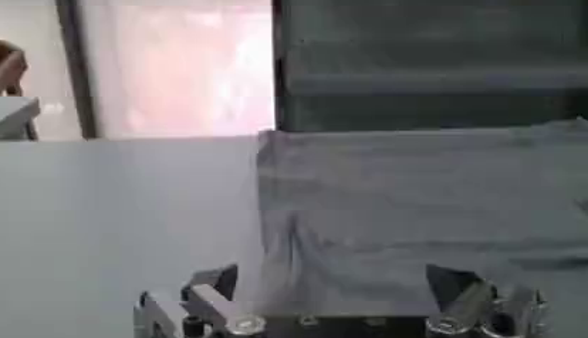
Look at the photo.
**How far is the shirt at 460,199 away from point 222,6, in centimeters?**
132.1cm

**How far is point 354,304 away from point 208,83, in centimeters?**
144.8cm

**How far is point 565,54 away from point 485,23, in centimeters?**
25.3cm

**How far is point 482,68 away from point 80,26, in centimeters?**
127.4cm

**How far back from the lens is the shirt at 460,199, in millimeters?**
381mm

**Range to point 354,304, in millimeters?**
268mm

